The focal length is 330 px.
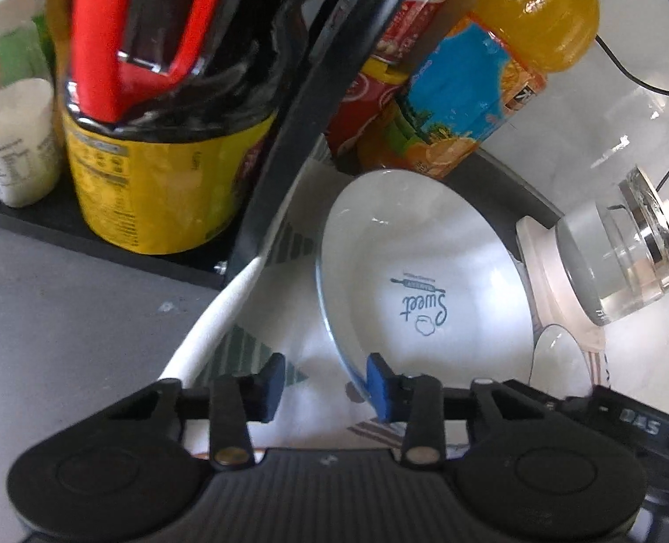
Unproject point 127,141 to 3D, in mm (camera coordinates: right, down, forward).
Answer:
(-67, -43, 85)

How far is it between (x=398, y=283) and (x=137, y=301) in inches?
6.96

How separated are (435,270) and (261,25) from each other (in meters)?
0.227

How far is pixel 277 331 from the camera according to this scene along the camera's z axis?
0.182m

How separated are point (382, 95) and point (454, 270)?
0.158 meters

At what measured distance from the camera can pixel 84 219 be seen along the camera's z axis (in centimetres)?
13.8

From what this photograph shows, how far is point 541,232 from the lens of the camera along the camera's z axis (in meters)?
0.360

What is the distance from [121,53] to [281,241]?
6.02 inches

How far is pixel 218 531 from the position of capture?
0.119 feet

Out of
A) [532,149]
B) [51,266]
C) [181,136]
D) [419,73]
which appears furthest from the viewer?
[532,149]

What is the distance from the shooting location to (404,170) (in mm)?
235

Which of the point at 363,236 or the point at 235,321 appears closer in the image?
the point at 235,321

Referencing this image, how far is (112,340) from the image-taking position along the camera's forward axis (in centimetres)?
14.2

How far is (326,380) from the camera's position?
18.3 centimetres

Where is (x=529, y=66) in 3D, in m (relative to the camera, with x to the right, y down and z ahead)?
(0.129, -0.136, 0.155)

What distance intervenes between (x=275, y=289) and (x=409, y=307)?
10.1 cm

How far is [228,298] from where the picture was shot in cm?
13.9

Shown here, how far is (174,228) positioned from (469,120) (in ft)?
0.662

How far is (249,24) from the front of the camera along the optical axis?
7.8 cm

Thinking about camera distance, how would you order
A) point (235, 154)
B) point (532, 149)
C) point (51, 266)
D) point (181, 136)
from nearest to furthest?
1. point (181, 136)
2. point (235, 154)
3. point (51, 266)
4. point (532, 149)

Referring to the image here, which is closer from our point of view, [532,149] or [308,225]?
[308,225]

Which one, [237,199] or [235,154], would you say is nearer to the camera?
[235,154]

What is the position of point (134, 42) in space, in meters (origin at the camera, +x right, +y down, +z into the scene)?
(-0.058, -0.068, 0.064)
